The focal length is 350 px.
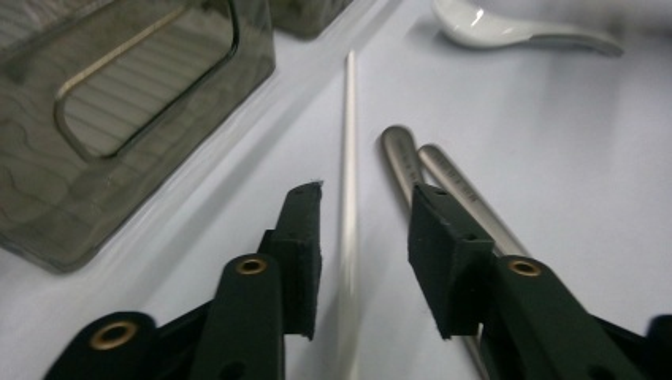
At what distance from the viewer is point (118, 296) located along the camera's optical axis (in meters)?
0.127

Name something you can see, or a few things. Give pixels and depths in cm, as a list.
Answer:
- white chopstick (349,143): 17.5 cm

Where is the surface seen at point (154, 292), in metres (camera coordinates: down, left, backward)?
(0.039, 0.069, -0.129)

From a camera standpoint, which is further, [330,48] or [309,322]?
[330,48]

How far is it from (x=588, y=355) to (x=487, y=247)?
1.03 inches

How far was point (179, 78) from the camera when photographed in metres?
0.139

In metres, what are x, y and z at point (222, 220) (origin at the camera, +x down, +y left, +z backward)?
(0.013, 0.049, -0.147)

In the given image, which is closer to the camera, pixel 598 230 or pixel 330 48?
pixel 598 230

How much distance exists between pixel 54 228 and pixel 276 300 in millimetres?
100

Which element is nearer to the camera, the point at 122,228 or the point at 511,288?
the point at 511,288

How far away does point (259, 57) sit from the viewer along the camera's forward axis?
182 mm

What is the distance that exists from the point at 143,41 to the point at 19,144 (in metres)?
0.048

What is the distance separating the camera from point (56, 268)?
0.429 feet

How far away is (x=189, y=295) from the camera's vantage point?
12.9 centimetres

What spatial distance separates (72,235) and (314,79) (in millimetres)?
139

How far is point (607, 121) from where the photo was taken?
19.3cm

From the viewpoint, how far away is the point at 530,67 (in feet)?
0.713

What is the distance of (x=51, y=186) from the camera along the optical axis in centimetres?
10.7
